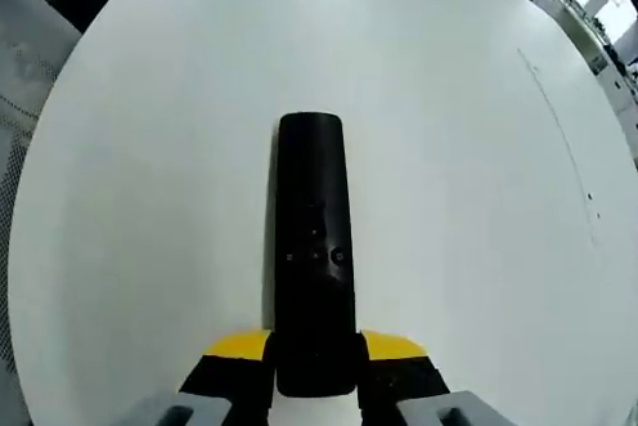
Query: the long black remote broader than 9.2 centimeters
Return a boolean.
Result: false
